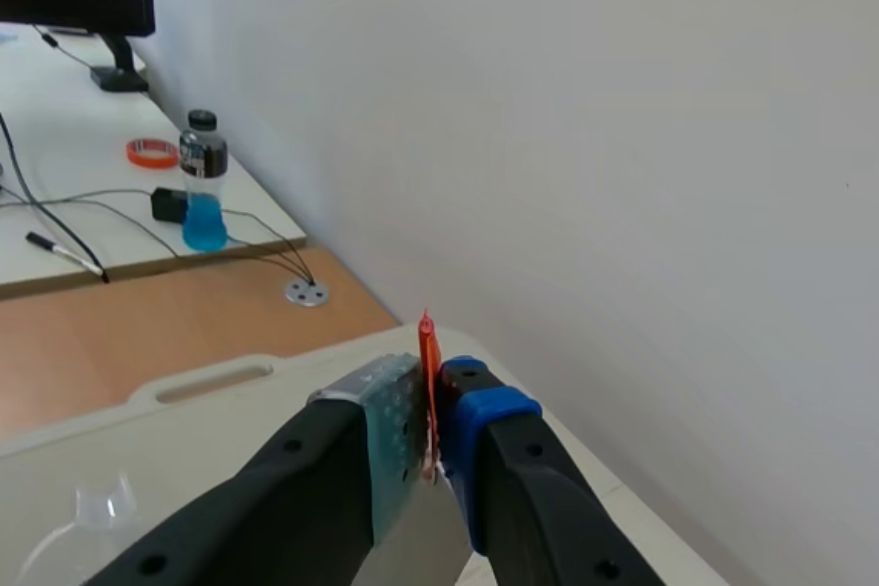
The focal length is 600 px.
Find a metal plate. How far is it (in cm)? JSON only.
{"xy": [301, 293], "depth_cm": 100.0}
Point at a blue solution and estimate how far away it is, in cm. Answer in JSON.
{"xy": [206, 234], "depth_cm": 99.1}
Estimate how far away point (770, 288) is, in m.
0.559
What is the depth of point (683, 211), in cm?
59.9
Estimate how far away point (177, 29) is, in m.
1.283
